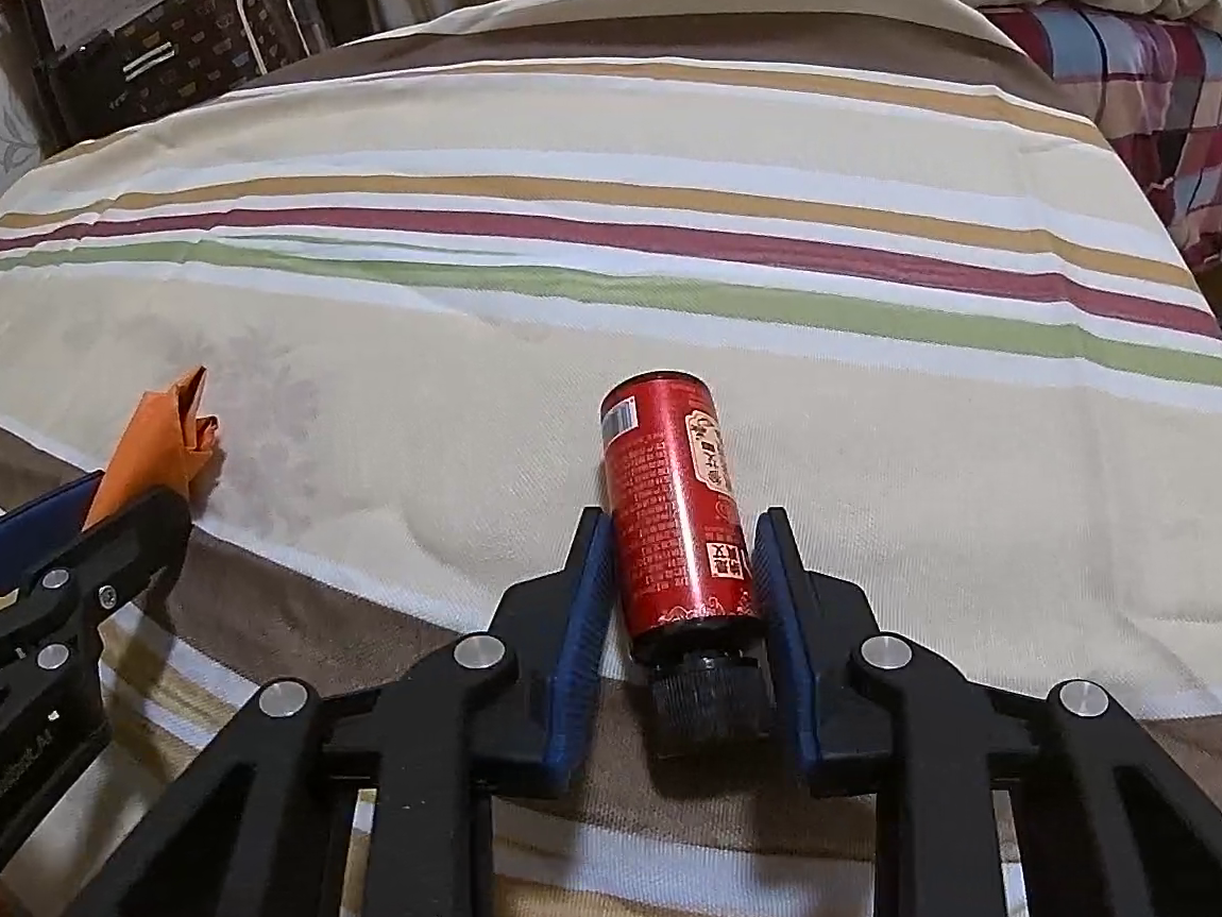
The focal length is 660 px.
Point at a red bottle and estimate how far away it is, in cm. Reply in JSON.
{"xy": [693, 620], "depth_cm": 9.6}
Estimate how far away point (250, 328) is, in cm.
17.3
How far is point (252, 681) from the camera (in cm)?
10.6
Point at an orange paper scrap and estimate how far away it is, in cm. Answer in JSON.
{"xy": [167, 442], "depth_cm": 12.1}
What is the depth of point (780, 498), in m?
0.132
